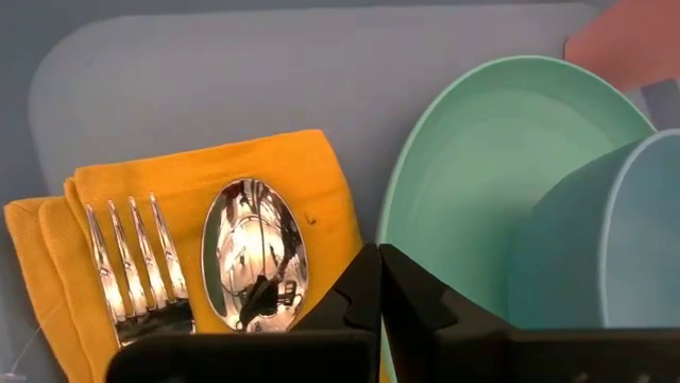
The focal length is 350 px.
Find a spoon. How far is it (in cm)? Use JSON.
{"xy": [252, 250], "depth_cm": 13.2}
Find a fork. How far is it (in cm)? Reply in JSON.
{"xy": [155, 319], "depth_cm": 11.9}
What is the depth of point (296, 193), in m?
0.146
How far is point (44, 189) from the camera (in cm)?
12.7
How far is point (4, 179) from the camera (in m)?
0.117
